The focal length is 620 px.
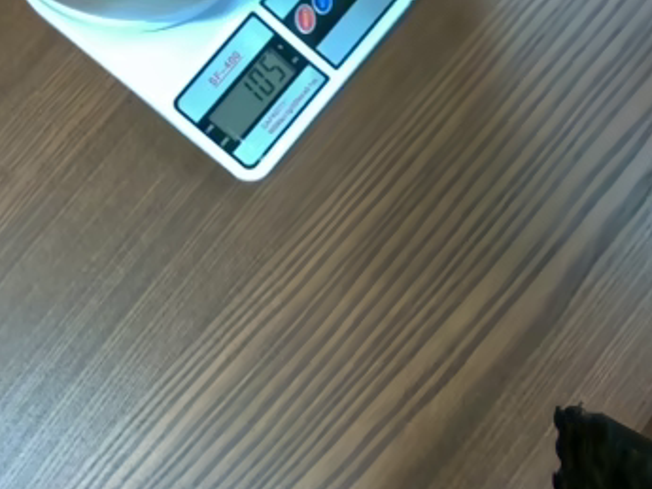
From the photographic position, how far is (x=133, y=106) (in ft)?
1.10

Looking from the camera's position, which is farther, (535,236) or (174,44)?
(535,236)

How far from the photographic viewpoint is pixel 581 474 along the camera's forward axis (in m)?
0.10

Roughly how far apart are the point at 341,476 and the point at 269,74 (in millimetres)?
220

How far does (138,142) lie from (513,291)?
0.23 metres

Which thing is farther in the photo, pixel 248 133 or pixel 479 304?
pixel 479 304

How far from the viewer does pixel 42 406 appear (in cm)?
32.2

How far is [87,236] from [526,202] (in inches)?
9.67

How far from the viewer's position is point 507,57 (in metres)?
0.36

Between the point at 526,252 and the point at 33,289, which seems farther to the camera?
the point at 526,252

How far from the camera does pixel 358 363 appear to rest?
340 mm

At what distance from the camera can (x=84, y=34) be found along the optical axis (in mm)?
311

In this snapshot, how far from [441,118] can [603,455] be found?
281 millimetres

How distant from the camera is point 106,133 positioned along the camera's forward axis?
0.33 m

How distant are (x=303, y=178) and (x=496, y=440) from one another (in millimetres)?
179

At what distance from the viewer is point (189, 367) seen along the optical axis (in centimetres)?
33.1

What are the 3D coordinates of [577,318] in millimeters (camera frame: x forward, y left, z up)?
(354, -140, -41)

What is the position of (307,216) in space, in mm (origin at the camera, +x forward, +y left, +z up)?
(341, 11, 16)

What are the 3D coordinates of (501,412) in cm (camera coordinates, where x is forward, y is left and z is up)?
(34.7, -9.6, -9.2)

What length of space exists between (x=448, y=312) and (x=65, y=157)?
0.23 meters

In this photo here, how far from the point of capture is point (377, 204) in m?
0.34
